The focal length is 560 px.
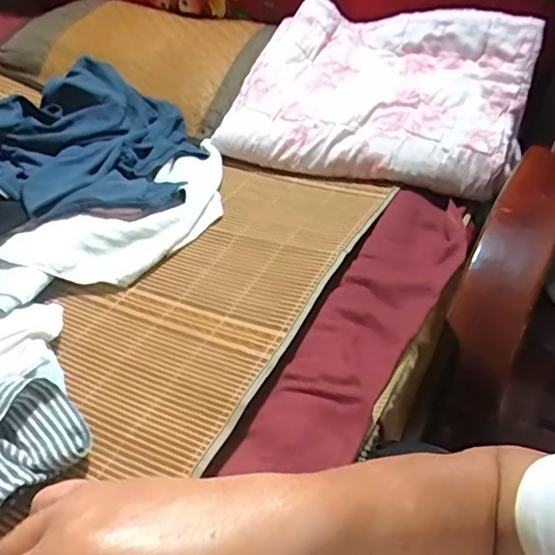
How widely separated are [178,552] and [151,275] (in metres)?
0.507

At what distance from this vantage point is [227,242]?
0.745 m

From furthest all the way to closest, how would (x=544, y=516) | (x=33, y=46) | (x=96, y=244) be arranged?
1. (x=33, y=46)
2. (x=96, y=244)
3. (x=544, y=516)

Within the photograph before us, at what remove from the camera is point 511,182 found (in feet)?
2.110

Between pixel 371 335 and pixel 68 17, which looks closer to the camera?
pixel 371 335

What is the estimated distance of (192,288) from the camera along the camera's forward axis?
2.242 ft

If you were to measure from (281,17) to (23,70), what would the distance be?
522 millimetres

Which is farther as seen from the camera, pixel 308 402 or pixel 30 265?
pixel 30 265

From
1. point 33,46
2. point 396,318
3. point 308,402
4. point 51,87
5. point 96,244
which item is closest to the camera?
point 308,402

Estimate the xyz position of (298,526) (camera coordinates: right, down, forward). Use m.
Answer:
(0.009, 0.110, 0.248)

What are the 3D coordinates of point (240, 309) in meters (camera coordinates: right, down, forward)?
(-0.042, 0.036, 0.640)

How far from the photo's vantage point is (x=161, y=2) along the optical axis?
4.061 feet

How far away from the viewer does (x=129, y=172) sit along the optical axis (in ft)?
2.697

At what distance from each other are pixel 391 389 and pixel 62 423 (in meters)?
0.322

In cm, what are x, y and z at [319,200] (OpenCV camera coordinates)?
(6.1, -11.1, 81.6)

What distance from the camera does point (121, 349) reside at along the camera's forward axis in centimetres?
61.5

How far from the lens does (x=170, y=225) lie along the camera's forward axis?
0.747 meters

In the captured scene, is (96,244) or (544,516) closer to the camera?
(544,516)

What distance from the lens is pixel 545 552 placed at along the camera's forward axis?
311 mm

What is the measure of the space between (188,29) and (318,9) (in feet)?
0.839

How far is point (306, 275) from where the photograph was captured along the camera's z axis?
26.09 inches

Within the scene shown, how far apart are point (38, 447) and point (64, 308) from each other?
0.652ft

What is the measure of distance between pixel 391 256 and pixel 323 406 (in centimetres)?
23.5
